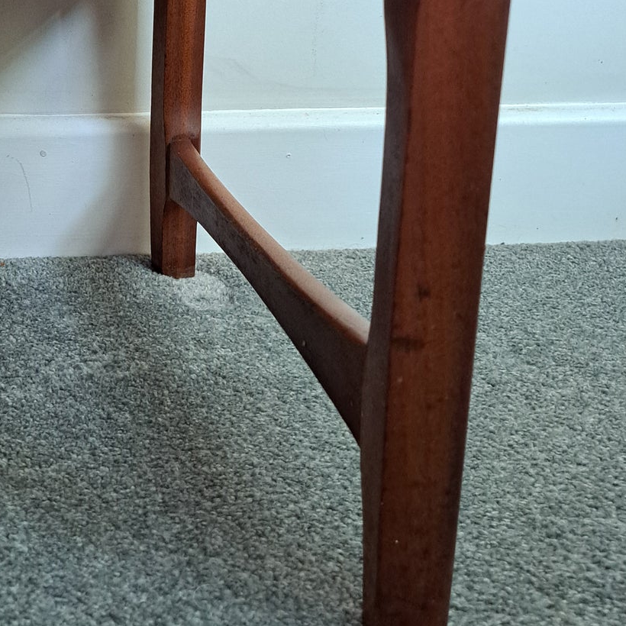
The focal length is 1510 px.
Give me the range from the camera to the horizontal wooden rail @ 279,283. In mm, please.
Looks like 794 mm.

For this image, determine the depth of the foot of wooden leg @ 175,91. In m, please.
Depth: 1.053 m.

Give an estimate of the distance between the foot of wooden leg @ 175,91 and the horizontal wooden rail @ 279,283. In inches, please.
They're about 11.2 in apart.

